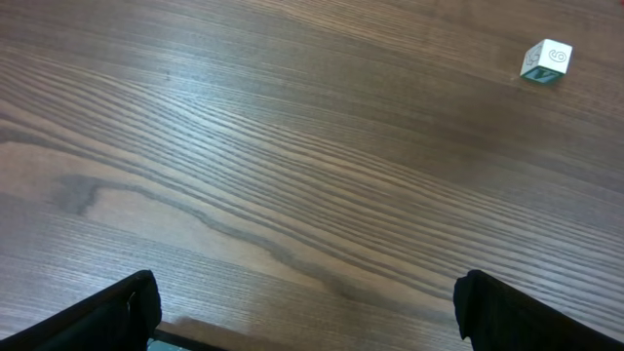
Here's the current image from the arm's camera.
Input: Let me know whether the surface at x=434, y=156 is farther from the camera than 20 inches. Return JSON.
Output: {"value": false}
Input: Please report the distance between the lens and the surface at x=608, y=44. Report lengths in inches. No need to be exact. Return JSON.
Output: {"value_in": 14}
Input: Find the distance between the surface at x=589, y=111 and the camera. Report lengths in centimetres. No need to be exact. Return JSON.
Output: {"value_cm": 34}
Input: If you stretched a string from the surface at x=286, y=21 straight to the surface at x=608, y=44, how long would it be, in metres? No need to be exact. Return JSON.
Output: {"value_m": 0.36}
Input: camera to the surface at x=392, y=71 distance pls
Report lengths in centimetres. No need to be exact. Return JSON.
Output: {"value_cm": 34}
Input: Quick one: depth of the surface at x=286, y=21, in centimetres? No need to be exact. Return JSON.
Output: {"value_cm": 35}
